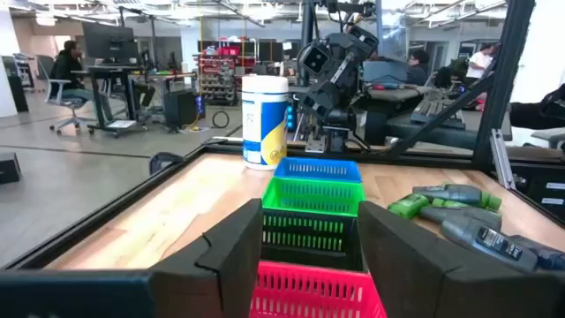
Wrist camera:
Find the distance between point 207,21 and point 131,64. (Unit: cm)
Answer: 146.9
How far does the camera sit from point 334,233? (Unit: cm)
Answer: 38.1
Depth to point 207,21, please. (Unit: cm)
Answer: 430.3
